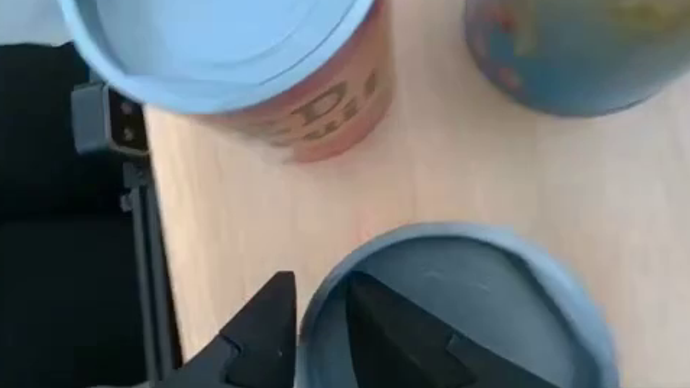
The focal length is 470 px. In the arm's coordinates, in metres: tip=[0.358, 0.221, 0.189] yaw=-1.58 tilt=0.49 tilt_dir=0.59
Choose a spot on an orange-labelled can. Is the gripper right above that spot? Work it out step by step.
Orange-labelled can: pixel (217, 18)
Spot straight below the gripper: (325, 295)
Offset right in the picture ~ -0.014 m
Offset up in the picture ~ 0.054 m
Picture right, in the arm's axes = (cos(yaw), sin(yaw)) = (cos(-1.58), sin(-1.58)) = (-0.009, -1.000)
Picture up, in the arm's axes = (-sin(yaw), cos(yaw)) = (1.000, -0.009)
Move = offset right * picture right + offset up * picture up = -0.014 * (-0.009, -1.000) + 0.054 * (1.000, -0.009) = (0.054, 0.014) m
Target = tip + move = (0.358, 0.221) + (0.054, 0.014) = (0.412, 0.235) m
Distance to move = sqrt(0.054**2 + 0.014**2) = 0.056 m
Lined up (within 0.02 m)? 0.056 >= 0.02, so no
